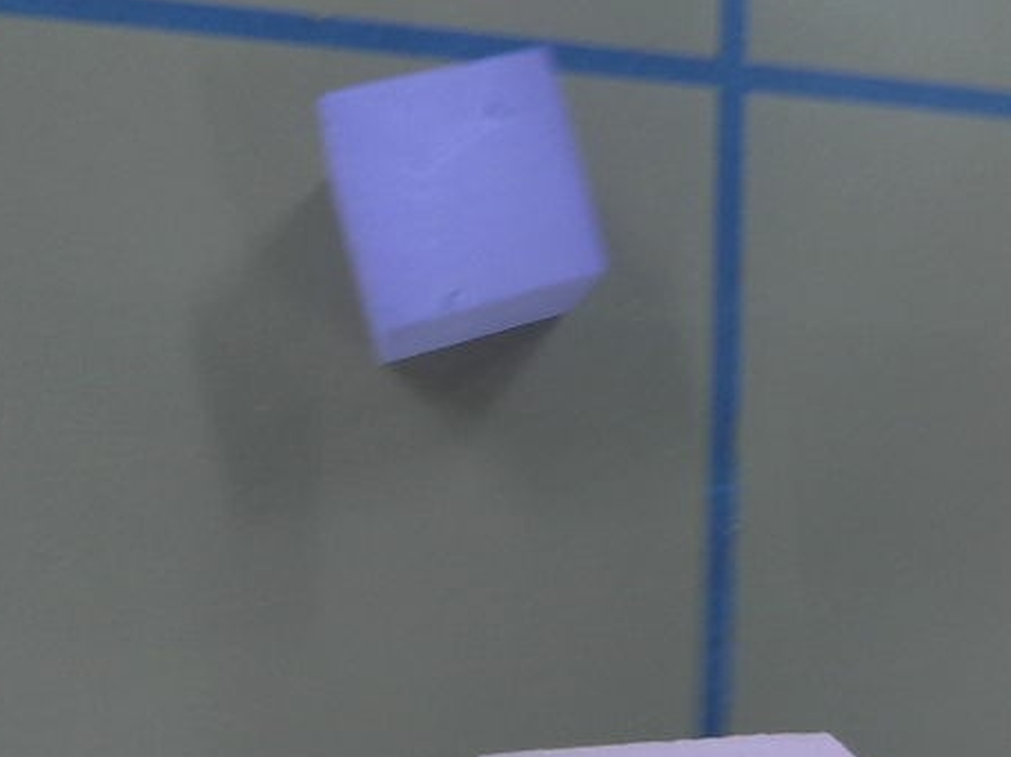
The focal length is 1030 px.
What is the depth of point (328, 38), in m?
0.316
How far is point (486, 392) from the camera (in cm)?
32.2
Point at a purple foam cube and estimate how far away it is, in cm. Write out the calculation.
Location: (455, 161)
Opposite edges: (343, 231), (582, 168)
Span in pixels = sqrt((582 - 343)**2 + (231 - 168)**2) = 247 px
Real span ~ 6.2 cm
Distance from the camera = focal length * real span / span in pixels = 1030 * 6.2 / 247 = 25.9 cm
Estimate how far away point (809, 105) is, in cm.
35.2
